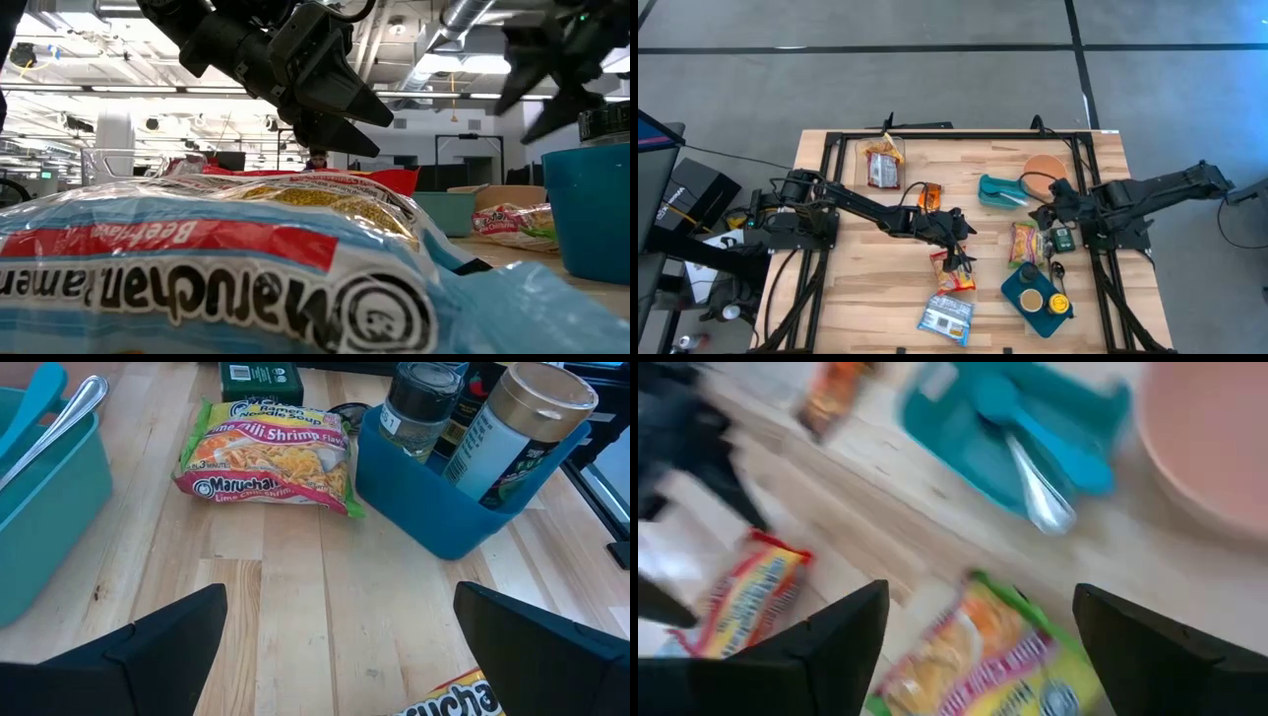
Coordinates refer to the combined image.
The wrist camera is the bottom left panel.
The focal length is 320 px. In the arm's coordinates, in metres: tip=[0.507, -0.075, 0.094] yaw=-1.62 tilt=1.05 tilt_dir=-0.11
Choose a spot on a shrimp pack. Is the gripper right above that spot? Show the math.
Shrimp pack: pixel (266, 456)
Where the gripper would land: (317, 683)
Error right in the image ~ -0.043 m
Error up in the image ~ 0.150 m
Image right, in the arm's axes = (cos(yaw), sin(yaw)) = (cos(-1.62), sin(-1.62)) = (-0.049, -0.999)
Image up, in the arm's axes = (-sin(yaw), cos(yaw)) = (0.999, -0.049)
Move = error right * image right + error up * image up = -0.043 * (-0.049, -0.999) + 0.150 * (0.999, -0.049) = (0.152, 0.036) m
New position = tip + move = (0.507, -0.075) + (0.152, 0.036) = (0.659, -0.039) m
Distance to move = sqrt(0.152**2 + 0.036**2) = 0.156 m
Lined up (within 0.02 m)? 0.156 >= 0.02, so no
